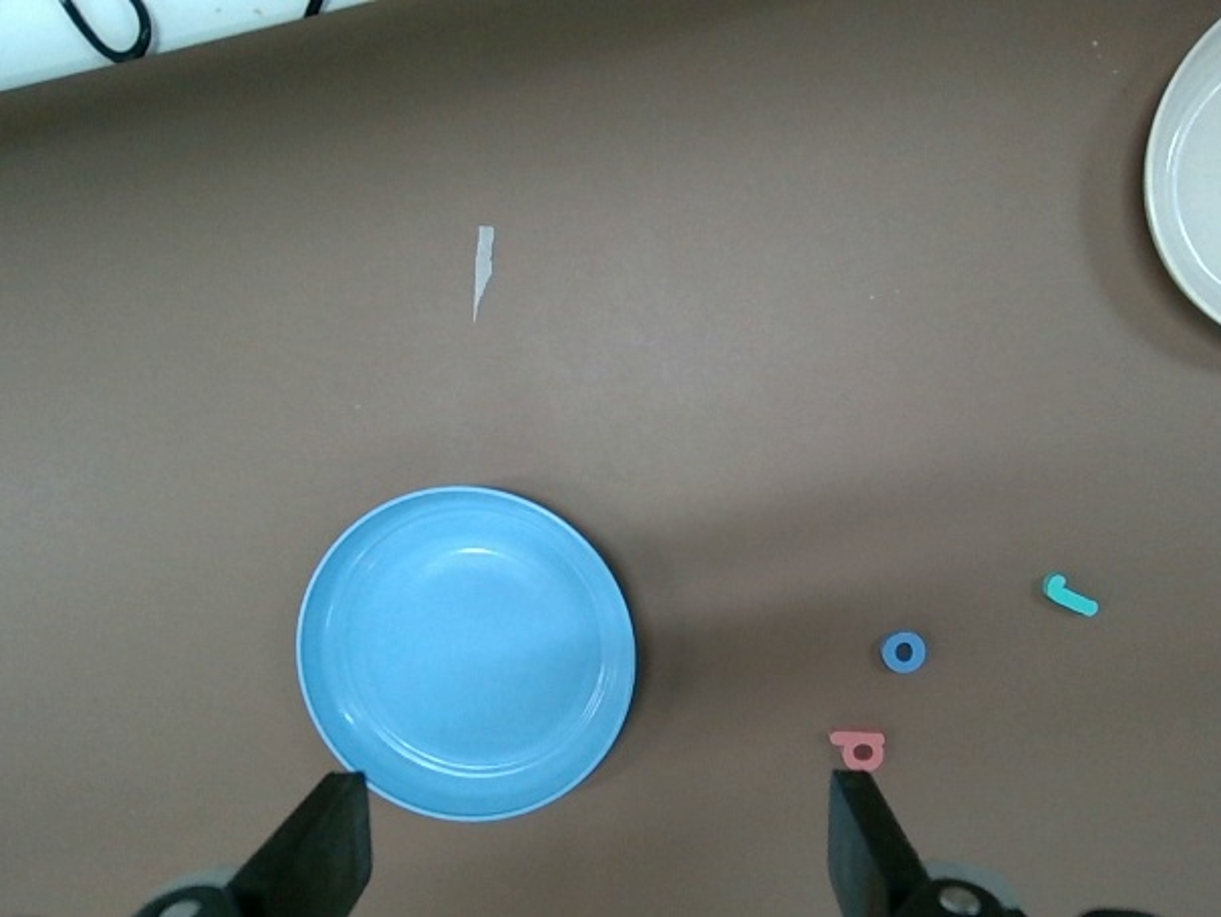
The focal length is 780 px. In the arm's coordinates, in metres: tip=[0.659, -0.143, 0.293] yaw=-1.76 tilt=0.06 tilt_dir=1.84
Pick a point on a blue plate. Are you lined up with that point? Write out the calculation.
Blue plate: at (468, 645)
Where the gripper would land: (660, 539)
Offset right in the image ≈ -0.116 m
Offset up in the image ≈ -0.061 m
Image right, in the arm's axes = (cos(yaw), sin(yaw)) = (cos(-1.76), sin(-1.76)) = (-0.188, -0.982)
Image up, in the arm's axes = (-sin(yaw), cos(yaw)) = (0.982, -0.188)
Move = offset right * image right + offset up * image up = -0.116 * (-0.188, -0.982) + (-0.061) * (0.982, -0.188) = (-0.038, 0.125) m
Goal = tip + move = (0.659, -0.143) + (-0.038, 0.125) = (0.621, -0.018) m
Length of the move = sqrt((-0.038)^2 + 0.125^2) = 0.131 m
Lined up (within 0.02 m)? 0.131 >= 0.02, so no
